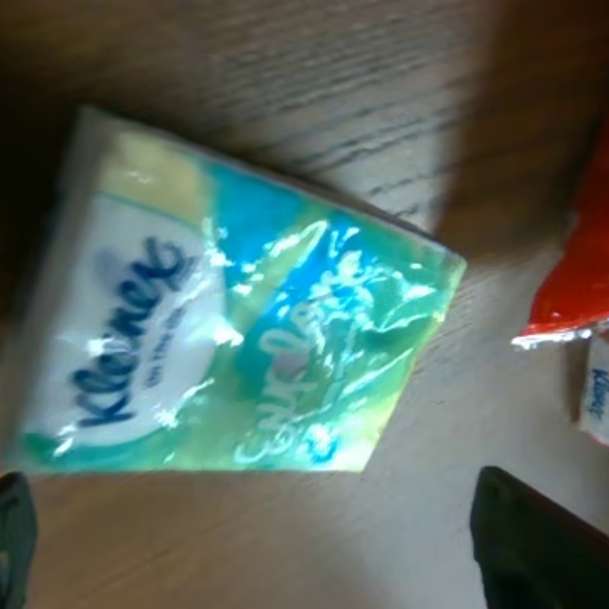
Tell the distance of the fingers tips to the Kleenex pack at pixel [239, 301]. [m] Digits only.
0.036
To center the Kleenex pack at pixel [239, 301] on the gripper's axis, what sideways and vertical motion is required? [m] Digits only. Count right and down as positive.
(-0.002, -0.036)
